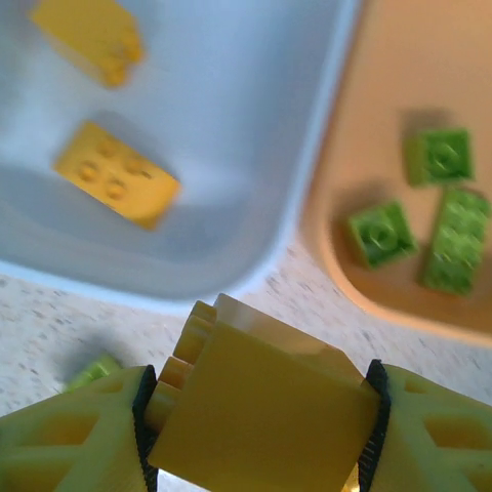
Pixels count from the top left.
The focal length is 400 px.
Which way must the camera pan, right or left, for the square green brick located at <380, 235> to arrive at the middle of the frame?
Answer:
right
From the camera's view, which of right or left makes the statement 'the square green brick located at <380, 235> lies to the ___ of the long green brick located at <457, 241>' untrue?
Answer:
right
